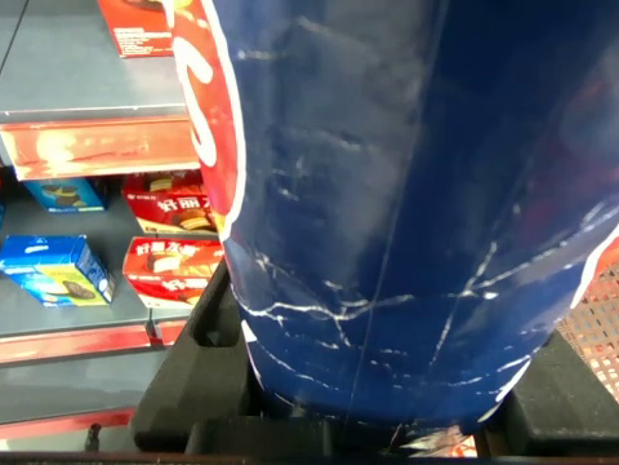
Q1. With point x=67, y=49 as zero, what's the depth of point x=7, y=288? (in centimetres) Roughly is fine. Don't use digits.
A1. thirty-one centimetres

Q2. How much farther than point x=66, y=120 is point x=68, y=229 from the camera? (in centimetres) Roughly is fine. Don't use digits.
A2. thirty-eight centimetres

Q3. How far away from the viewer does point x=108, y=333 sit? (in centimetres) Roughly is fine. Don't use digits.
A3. sixty-three centimetres

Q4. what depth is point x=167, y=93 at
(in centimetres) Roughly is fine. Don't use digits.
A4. thirty-one centimetres

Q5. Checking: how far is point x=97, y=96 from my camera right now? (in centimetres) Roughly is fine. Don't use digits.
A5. thirty-one centimetres

